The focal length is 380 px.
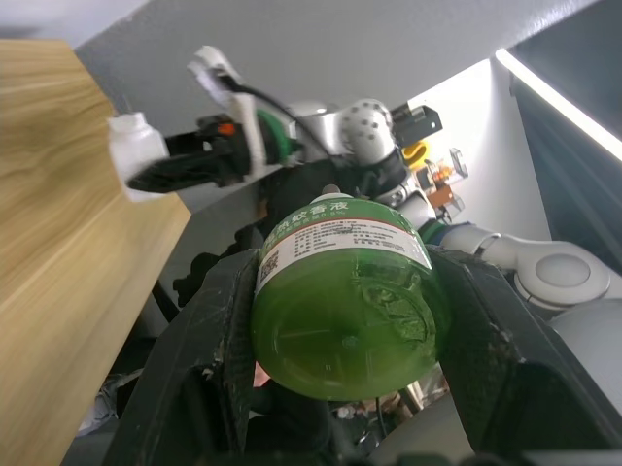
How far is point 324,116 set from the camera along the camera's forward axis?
0.377 m

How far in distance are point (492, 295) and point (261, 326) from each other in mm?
43

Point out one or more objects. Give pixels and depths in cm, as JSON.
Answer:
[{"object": "bottle", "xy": [339, 301], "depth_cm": 7.1}]

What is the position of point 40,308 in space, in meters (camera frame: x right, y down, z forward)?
(-0.213, 0.063, 0.301)

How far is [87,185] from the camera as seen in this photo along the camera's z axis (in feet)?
1.371

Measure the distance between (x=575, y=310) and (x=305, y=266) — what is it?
0.293 meters

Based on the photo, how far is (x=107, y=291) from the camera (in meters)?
0.380

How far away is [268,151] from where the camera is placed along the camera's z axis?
0.329 meters

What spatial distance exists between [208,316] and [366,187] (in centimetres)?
33.8

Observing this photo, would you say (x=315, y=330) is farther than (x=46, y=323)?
No

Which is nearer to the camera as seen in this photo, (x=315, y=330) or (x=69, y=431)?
(x=315, y=330)

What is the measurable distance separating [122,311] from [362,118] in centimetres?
30.9

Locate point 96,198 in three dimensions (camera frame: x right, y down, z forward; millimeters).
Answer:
(-234, -34, 423)

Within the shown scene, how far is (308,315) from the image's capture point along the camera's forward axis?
0.073m

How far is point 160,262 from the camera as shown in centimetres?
50.0

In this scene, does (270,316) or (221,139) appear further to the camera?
(221,139)

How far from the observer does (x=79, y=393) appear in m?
0.304

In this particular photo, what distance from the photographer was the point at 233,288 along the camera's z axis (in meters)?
0.075
